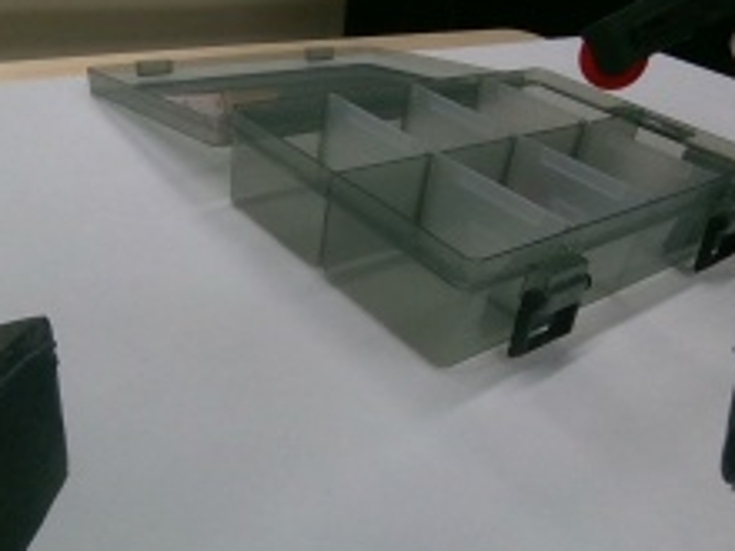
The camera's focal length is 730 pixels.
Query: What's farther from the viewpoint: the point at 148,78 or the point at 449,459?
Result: the point at 148,78
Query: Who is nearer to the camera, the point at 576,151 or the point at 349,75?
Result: the point at 576,151
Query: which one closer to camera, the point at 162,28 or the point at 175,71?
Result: the point at 175,71
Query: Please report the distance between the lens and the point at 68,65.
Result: 18.7 inches
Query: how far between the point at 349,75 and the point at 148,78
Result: 5.0 inches
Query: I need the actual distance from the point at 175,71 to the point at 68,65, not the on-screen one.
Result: 4.4 inches
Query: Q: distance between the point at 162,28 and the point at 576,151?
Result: 59.1 inches
